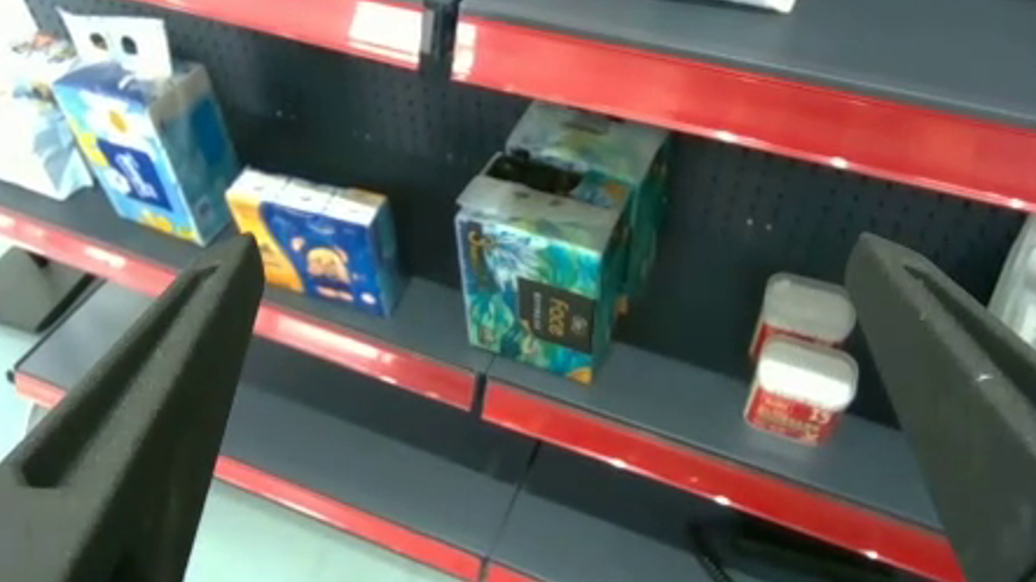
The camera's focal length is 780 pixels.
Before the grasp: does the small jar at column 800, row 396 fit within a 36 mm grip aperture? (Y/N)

N

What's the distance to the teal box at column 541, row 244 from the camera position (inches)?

~24 in

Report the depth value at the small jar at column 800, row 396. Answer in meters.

~0.66 m

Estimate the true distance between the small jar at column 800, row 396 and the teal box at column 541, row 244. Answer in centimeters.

~26 cm

